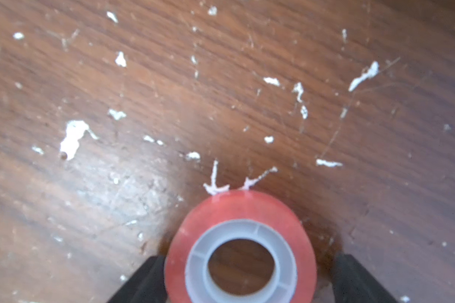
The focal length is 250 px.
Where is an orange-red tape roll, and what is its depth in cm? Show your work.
Location: (244, 213)
Edge pixels: (165, 267), (316, 267)
Span in pixels = 316 - 165 = 151 px
Physical span ~ 5.3 cm
Distance from the camera = focal length * physical span / span in pixels = 250 * 5.3 / 151 = 8.8 cm
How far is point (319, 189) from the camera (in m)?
0.095
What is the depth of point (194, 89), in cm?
9.1
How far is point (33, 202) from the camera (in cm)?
9.4
